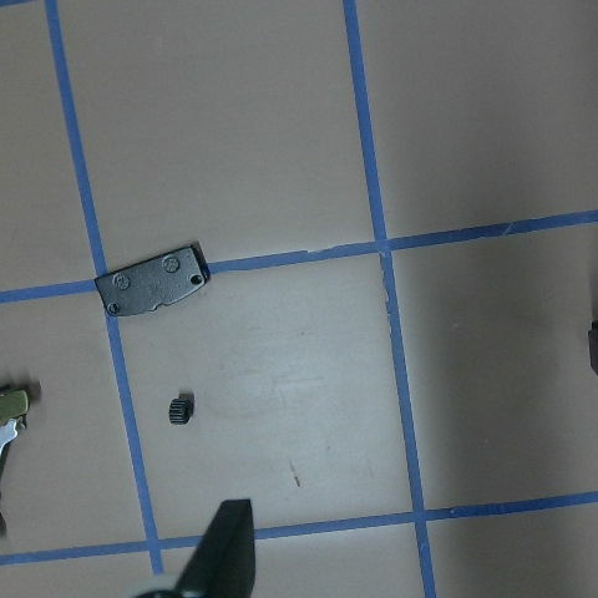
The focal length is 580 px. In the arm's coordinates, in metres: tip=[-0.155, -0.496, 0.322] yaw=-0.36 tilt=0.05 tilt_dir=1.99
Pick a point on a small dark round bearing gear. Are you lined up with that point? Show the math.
Small dark round bearing gear: at (182, 408)
Spot straight below the gripper: (411, 337)
Offset right in the image ≈ -0.195 m
Offset up in the image ≈ -0.055 m
Image right, in the arm's axes = (cos(yaw), sin(yaw)) = (cos(-0.36), sin(-0.36)) = (0.936, -0.352)
Image up, in the arm's axes = (-sin(yaw), cos(yaw)) = (0.352, 0.936)
Move = offset right × image right + offset up × image up = -0.195 × (0.936, -0.352) + (-0.055) × (0.352, 0.936) = (-0.202, 0.017) m
Target = tip + move = (-0.155, -0.496) + (-0.202, 0.017) = (-0.357, -0.479) m
Distance to move = √((-0.202)² + 0.017²) = 0.203 m
Lined up (within 0.02 m)? 0.203 ≥ 0.02, so no
